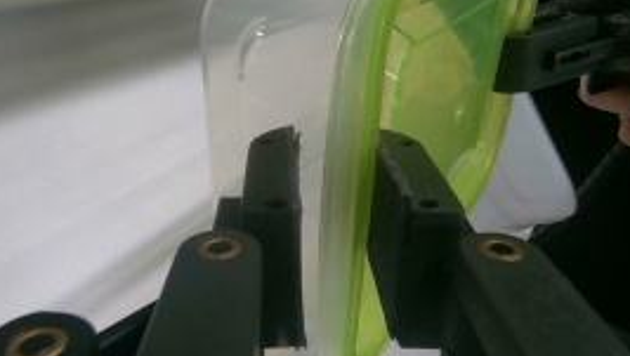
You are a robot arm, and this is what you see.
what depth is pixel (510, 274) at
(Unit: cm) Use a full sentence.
The distance from the camera to pixel (510, 274) is 7.3 cm.

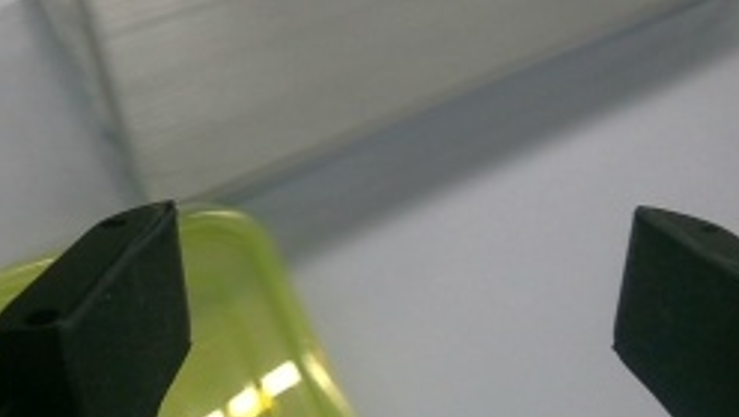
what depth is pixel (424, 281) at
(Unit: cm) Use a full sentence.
The distance from the camera to pixel (424, 281) is 27.9 cm.

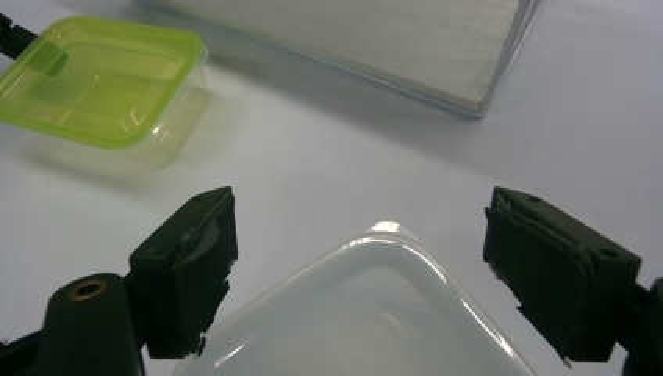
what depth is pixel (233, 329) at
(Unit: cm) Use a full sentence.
The distance from the camera to pixel (233, 329) is 20.1 cm.

